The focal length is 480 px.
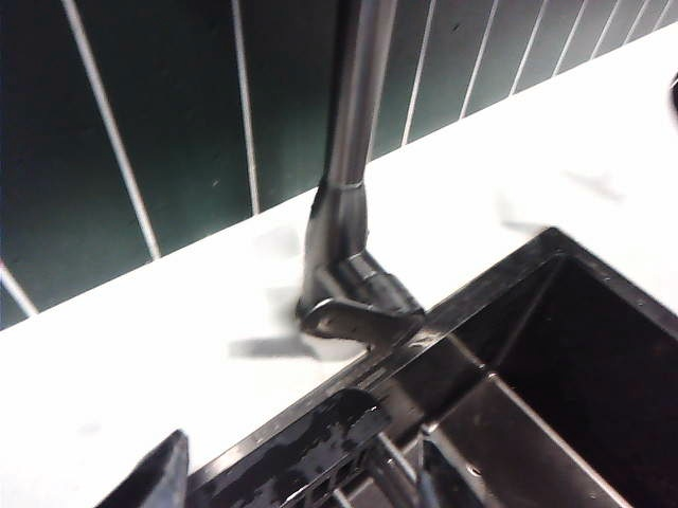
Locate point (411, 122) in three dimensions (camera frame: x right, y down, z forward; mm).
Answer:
(55, -116, 418)

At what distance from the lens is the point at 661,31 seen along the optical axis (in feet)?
2.193

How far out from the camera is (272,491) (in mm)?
286

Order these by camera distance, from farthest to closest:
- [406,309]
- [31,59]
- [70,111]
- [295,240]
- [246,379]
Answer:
[295,240]
[246,379]
[406,309]
[70,111]
[31,59]

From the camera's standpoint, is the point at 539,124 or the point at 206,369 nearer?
the point at 206,369

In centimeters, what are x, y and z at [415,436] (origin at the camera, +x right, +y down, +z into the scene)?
(7.3, 19.5, 51.8)

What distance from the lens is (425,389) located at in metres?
0.437

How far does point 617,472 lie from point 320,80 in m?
0.481

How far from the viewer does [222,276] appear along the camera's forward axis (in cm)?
36.5

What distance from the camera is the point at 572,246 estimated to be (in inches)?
17.55

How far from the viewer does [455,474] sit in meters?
0.083

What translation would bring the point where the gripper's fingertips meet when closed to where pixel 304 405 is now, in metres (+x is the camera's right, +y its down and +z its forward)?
(-0.020, 0.064, 0.231)

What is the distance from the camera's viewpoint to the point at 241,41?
10.30 inches

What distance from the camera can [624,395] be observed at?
0.448 m

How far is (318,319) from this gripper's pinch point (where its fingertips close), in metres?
0.124

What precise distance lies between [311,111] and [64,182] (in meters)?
0.158

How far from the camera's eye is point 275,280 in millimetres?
391

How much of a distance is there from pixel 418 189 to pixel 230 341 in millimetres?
242

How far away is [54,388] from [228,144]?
198 mm

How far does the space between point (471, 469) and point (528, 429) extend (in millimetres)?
83

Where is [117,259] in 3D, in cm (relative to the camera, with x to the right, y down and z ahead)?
(-14.6, 0.3, 30.5)

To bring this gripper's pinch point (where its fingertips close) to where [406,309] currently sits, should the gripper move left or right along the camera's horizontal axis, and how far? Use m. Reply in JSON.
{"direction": "right", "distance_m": 0.043}

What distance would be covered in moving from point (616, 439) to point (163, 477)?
515 millimetres

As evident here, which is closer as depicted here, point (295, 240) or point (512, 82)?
point (295, 240)

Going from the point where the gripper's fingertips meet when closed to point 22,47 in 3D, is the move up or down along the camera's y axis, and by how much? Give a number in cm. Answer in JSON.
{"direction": "up", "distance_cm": 12.5}

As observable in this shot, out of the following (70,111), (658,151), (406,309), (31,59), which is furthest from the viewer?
(658,151)
